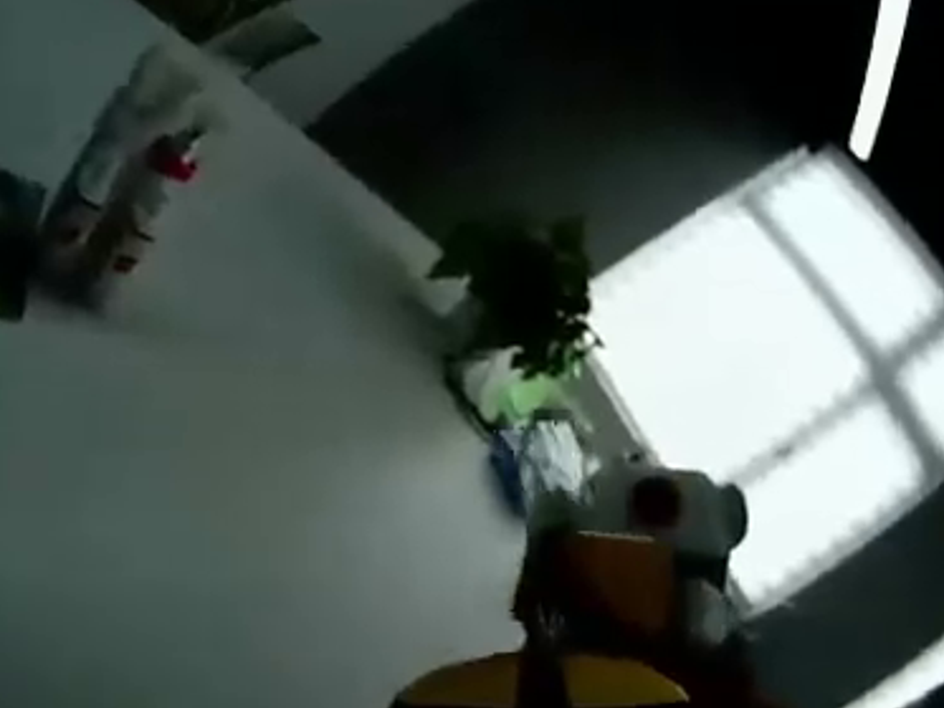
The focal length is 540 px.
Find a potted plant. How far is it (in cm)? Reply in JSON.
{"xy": [525, 314], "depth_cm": 110.3}
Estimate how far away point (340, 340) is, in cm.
69.4
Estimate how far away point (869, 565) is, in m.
2.06
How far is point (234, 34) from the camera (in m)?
1.13
